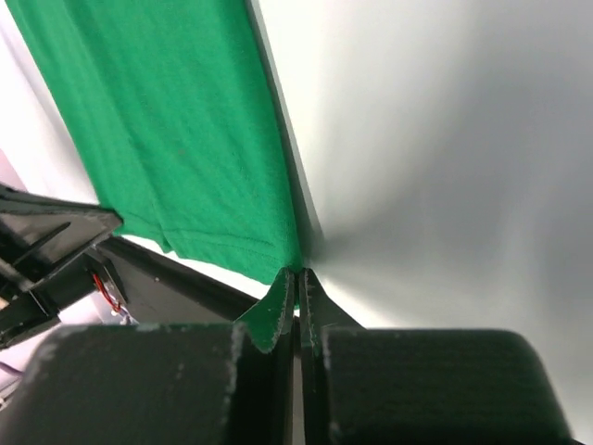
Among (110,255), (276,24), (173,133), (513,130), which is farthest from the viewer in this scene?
(110,255)

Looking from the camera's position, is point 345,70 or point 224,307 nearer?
point 345,70

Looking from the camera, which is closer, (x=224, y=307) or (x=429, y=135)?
(x=429, y=135)

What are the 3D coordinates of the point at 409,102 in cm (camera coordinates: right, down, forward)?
(3.4, -3.1, 10.7)

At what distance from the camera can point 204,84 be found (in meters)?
0.19

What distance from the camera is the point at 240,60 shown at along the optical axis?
16.6 centimetres

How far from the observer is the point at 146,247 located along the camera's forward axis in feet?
1.08

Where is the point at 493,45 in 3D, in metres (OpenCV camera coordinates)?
(0.048, -0.039, 0.087)

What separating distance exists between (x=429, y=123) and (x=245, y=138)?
0.10 meters

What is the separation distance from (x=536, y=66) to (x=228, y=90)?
13.2 cm

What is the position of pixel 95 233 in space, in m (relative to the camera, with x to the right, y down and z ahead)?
(-0.161, 0.021, 0.291)

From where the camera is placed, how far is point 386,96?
11.1cm

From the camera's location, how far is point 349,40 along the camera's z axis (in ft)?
0.36

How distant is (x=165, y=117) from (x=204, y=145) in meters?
0.04

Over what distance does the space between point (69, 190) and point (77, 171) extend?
8.1 cm

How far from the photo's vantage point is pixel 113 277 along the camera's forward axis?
429mm

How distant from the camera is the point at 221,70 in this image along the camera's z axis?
6.88 inches

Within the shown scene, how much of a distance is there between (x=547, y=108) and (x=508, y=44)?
0.02 metres

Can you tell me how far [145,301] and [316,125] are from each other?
33.5 cm

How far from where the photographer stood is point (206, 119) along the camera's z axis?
20.1cm

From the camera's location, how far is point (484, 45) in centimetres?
8.8

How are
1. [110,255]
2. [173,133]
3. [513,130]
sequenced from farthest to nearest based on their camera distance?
[110,255], [173,133], [513,130]

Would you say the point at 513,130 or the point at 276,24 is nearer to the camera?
the point at 513,130
